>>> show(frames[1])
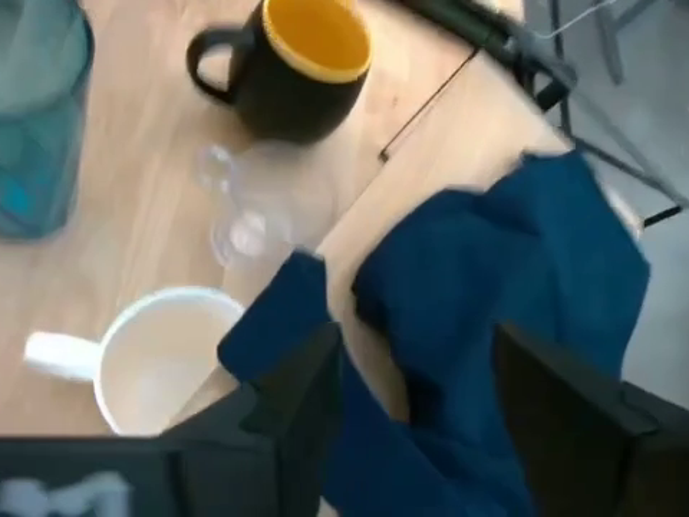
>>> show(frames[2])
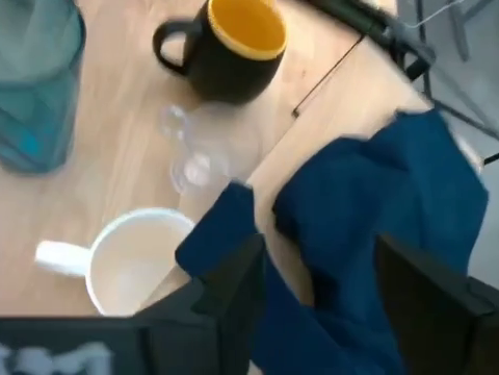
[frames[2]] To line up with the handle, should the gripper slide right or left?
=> left
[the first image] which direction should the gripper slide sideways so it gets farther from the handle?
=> right
